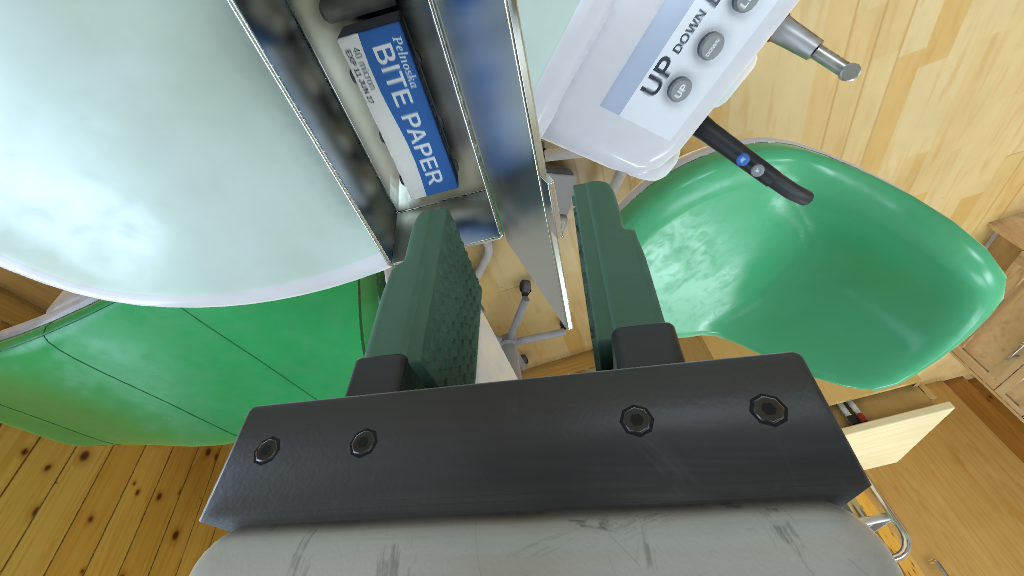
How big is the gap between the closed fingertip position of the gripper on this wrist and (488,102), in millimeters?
62

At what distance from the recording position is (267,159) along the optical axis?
10.01 inches

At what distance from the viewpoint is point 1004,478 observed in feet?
7.72

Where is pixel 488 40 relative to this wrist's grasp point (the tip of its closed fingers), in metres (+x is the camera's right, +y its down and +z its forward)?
(-0.010, -0.061, -0.006)

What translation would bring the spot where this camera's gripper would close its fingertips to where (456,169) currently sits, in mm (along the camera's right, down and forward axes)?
(-38, -60, 128)

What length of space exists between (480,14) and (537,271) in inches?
4.48

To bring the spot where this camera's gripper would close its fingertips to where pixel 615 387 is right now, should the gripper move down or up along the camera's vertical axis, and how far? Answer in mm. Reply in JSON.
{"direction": "down", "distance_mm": 29}

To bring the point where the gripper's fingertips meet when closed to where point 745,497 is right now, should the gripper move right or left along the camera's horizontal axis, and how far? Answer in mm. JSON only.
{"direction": "right", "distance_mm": 27}

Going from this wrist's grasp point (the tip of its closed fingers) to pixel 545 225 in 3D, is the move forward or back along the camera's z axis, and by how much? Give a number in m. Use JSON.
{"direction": "forward", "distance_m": 0.025}

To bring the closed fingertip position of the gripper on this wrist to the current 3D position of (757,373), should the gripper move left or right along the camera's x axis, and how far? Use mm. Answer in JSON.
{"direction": "right", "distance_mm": 33}

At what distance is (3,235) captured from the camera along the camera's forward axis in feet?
0.87

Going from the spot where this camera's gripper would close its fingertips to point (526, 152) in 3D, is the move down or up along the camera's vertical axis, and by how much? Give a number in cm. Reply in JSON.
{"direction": "up", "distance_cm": 3.1}

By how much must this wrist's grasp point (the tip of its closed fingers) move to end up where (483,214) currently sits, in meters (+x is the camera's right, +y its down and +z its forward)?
(-0.022, -0.034, 0.140)

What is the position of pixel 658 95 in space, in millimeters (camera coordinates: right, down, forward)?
(94, -124, 266)

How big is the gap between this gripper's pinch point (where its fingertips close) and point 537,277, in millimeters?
84

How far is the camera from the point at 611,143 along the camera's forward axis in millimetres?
288

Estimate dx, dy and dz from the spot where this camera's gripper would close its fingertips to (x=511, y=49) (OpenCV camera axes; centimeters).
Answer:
(-0.3, -5.0, -2.0)

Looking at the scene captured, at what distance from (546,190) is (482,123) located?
62mm

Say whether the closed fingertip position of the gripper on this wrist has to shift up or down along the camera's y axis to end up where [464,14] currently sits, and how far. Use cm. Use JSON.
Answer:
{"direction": "up", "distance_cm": 7.6}

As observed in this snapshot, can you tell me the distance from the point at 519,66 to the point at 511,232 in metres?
0.12
